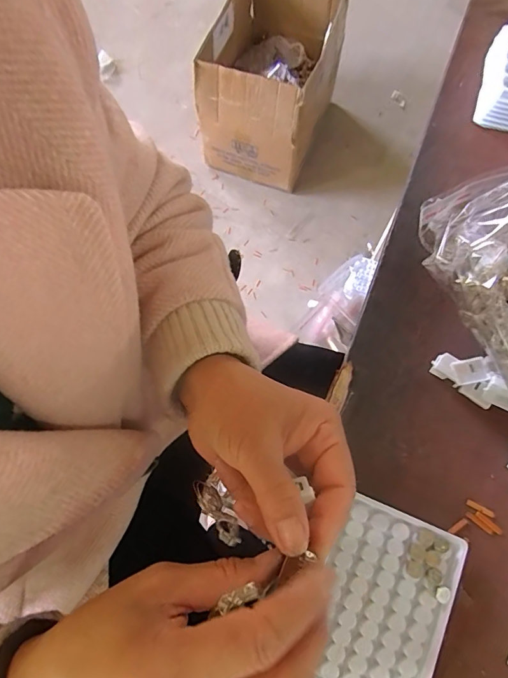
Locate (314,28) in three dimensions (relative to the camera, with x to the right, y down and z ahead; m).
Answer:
(0.162, -0.813, 1.211)

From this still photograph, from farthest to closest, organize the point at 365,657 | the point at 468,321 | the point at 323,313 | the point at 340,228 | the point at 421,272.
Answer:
the point at 340,228
the point at 323,313
the point at 421,272
the point at 468,321
the point at 365,657

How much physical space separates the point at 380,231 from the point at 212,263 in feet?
3.363

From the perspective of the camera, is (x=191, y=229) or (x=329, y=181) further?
(x=329, y=181)

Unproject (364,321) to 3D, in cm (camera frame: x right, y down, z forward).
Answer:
(9.6, -1.3, 37.3)

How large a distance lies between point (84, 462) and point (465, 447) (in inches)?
11.06

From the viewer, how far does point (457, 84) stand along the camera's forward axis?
0.465 m

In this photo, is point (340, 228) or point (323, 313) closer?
point (323, 313)

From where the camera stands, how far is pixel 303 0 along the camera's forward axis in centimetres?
118.6

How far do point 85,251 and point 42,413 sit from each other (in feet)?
0.300

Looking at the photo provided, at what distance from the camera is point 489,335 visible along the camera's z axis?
13.16 inches

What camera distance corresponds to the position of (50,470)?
0.689 feet

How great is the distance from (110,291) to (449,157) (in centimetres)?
36.2

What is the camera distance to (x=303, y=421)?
9.06 inches

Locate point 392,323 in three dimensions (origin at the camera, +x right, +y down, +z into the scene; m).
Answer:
(0.119, -0.011, 0.369)

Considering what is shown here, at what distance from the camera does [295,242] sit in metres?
1.233

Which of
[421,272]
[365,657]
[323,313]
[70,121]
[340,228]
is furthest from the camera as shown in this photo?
[340,228]

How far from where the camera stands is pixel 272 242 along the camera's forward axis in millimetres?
1233

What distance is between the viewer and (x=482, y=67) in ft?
1.506

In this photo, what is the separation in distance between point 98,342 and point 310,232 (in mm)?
1069

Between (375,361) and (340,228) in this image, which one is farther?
(340,228)

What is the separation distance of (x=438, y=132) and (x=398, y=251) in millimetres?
146

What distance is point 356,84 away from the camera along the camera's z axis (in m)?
1.580
